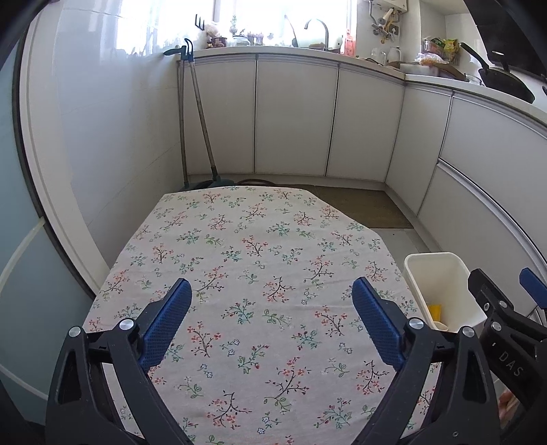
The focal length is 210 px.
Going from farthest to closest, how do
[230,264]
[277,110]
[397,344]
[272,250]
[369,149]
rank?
[369,149] → [277,110] → [272,250] → [230,264] → [397,344]

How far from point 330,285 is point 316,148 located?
2.932ft

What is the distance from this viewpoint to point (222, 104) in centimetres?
91.4

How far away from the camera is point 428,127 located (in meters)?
0.720

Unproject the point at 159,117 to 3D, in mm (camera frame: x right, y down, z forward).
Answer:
(-487, -454, 725)

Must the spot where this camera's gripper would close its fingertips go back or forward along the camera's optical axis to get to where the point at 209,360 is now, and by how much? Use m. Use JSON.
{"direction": "forward", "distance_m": 0.113}

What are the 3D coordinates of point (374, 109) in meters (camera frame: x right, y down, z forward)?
(0.550, -0.617, 0.927)

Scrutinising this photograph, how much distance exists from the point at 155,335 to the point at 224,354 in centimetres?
23.6

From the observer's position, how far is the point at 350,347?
264 millimetres

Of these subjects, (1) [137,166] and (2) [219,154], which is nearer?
(1) [137,166]

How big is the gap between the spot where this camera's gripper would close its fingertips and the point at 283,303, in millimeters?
223

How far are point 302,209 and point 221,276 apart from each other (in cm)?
28.1

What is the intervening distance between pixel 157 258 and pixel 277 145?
34.32 inches

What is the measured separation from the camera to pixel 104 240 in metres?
0.479

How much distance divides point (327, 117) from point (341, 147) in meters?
0.190

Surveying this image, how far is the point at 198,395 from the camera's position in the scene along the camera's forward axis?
0.196m

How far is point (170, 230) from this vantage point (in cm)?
45.9

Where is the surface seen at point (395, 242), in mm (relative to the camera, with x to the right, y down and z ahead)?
(572, 87, 868)

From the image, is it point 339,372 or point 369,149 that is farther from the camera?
point 369,149

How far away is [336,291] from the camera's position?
351 mm

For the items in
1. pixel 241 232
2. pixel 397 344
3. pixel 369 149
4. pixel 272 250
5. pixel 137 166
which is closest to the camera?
pixel 397 344

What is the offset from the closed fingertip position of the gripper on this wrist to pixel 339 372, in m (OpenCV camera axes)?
(0.094, 0.174, 0.102)

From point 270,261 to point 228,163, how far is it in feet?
2.791

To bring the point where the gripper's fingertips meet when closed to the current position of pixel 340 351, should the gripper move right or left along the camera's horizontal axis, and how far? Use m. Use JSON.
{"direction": "right", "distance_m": 0.099}

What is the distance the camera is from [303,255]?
420 millimetres

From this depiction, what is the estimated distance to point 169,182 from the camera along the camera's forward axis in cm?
90.5

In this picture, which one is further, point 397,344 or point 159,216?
point 159,216
